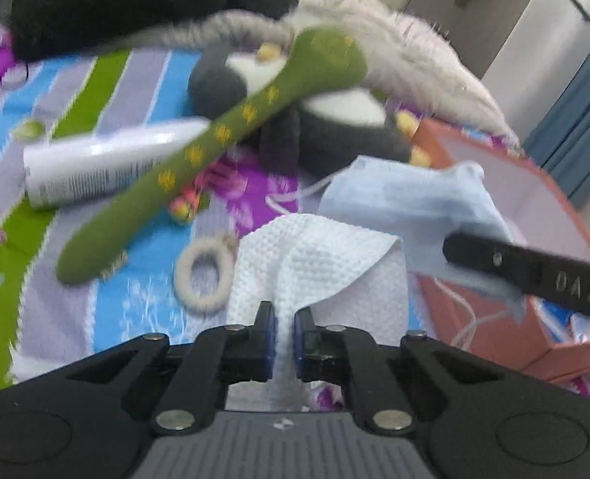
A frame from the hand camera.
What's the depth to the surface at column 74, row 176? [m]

It's roughly 0.295 m from the lens.

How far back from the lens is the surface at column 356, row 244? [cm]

Somewhere near 17.2 cm.

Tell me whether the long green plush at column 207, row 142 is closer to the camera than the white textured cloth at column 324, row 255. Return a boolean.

false

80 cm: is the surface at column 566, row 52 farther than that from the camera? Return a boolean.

true

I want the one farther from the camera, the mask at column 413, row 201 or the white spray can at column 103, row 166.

It's the white spray can.

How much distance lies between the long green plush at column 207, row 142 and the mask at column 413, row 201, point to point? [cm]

20.5 cm or so.

